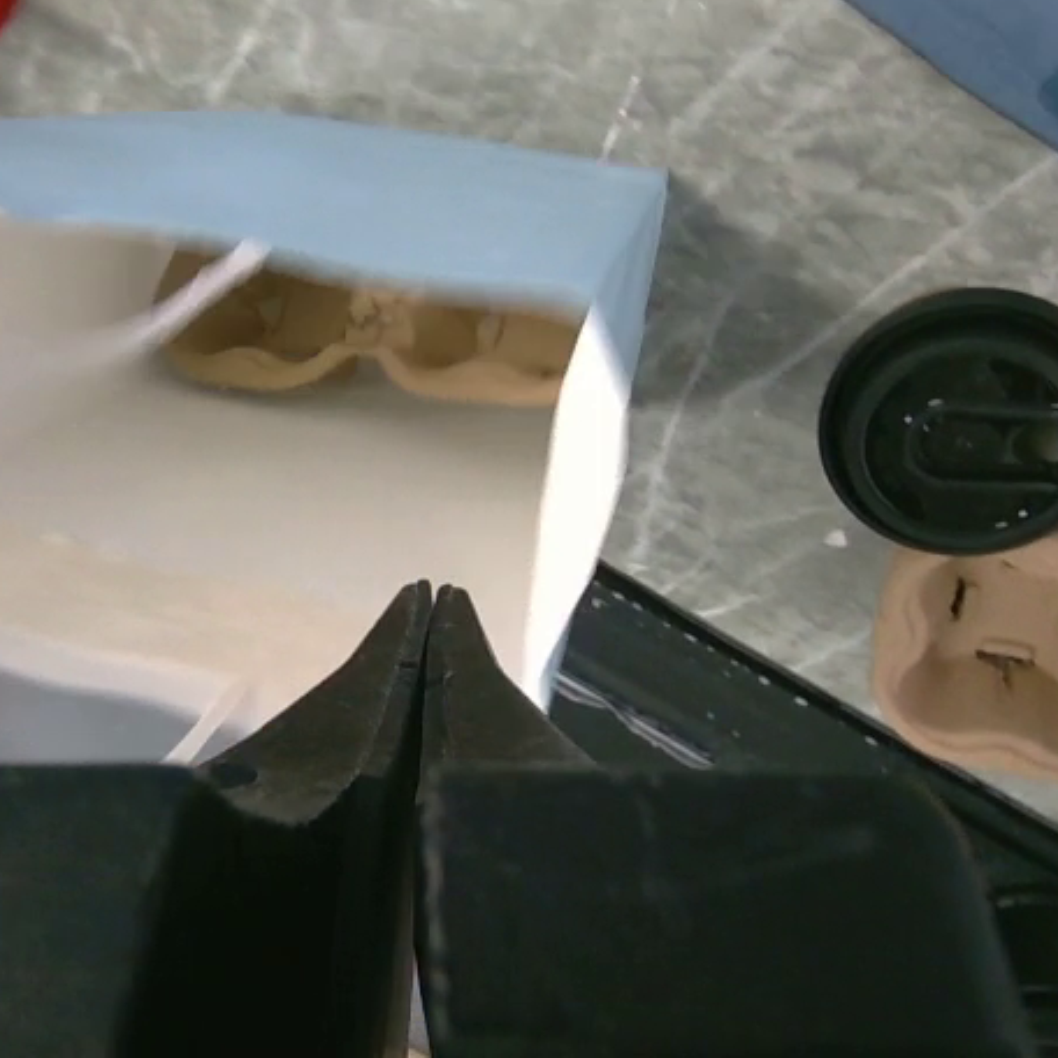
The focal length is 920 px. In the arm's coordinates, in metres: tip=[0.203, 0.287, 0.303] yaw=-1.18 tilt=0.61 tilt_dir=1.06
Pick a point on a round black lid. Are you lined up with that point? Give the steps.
Round black lid: pixel (975, 409)
Where the gripper would land, going straight down: (731, 293)
Error right in the image ≈ 0.091 m
Error up in the image ≈ -0.010 m
Image right, in the arm's axes = (cos(yaw), sin(yaw)) = (cos(-1.18), sin(-1.18)) = (0.381, -0.925)
Image up, in the arm's axes = (-sin(yaw), cos(yaw)) = (0.925, 0.381)
Move = error right × image right + error up × image up = 0.091 × (0.381, -0.925) + (-0.010) × (0.925, 0.381) = (0.025, -0.088) m
Goal = tip + move = (0.203, 0.287) + (0.025, -0.088) = (0.228, 0.199) m
Distance to move = √(0.025² + (-0.088)²) = 0.091 m
Lined up (within 0.02 m)? 0.091 ≥ 0.02, so no
